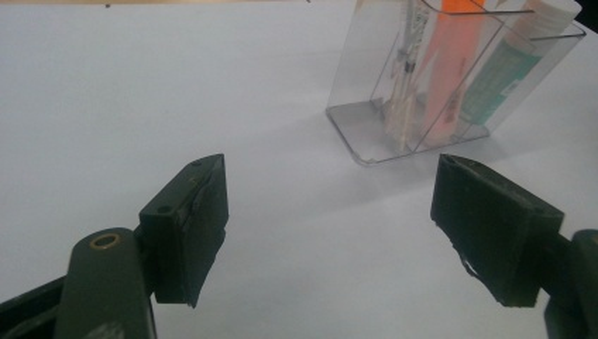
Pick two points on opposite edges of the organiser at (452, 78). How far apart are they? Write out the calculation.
True size ≈ 13.3 cm
Opposite edges: (334, 81), (539, 81)
Size in pixels = 539 - 334 = 205 px
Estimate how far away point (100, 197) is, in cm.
16.0
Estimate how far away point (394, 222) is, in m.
0.179
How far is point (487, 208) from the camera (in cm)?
7.7
